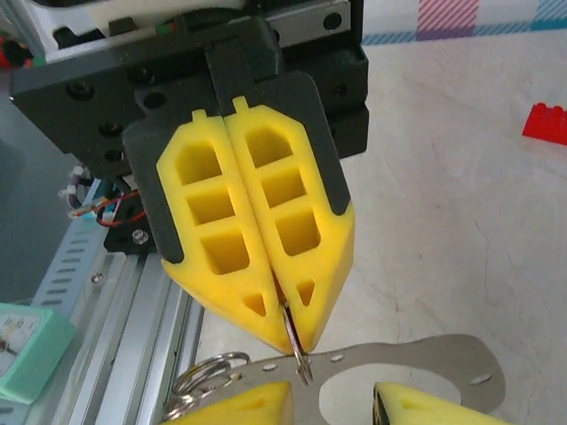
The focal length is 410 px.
Question: How far should you strafe to line up with the red block seen at (556, 124) in cm?
Answer: Right by 22.5 centimetres

Question: How far does the hand need to go straight ahead to be even with the red block seen at (556, 124) in cm?
Answer: 35.0 centimetres

